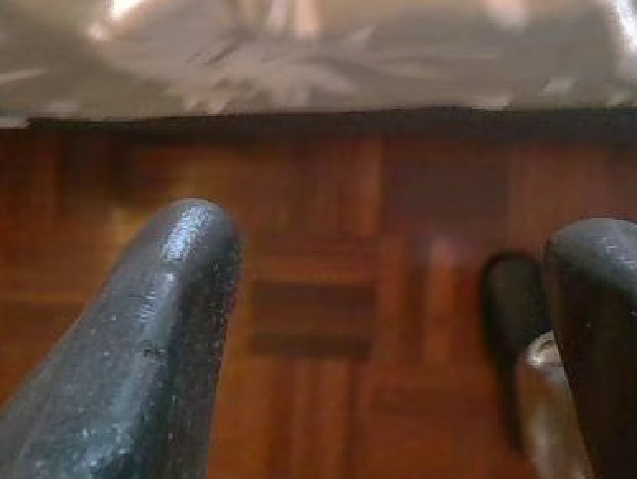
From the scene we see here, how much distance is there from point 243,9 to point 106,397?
0.21 m

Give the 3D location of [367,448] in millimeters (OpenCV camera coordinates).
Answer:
(50, 215, 698)

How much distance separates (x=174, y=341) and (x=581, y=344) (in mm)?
56

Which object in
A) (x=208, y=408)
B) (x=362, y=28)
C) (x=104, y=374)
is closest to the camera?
(x=104, y=374)

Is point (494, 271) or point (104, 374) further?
point (494, 271)

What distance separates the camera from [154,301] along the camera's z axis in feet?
0.23

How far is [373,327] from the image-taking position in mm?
682

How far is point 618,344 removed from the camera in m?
0.08

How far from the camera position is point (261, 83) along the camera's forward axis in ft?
1.03

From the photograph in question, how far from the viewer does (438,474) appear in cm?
69.6

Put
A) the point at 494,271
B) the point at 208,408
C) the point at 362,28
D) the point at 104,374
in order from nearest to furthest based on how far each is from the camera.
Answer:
the point at 104,374 < the point at 208,408 < the point at 362,28 < the point at 494,271

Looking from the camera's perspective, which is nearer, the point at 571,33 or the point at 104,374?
the point at 104,374

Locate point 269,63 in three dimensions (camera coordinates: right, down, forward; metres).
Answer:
(-0.021, -0.076, 0.286)

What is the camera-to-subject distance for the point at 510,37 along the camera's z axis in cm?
25.8

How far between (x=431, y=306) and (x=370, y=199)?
0.410 ft

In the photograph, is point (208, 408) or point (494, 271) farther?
point (494, 271)

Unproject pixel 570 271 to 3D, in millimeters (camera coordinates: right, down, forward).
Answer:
(36, 5, 93)

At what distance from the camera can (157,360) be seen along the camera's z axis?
65 mm

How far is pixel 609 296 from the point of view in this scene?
8.1cm

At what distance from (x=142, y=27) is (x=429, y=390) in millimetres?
521

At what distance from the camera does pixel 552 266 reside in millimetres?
100

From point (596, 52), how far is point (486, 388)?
476mm

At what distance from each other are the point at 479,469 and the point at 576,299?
0.66 metres
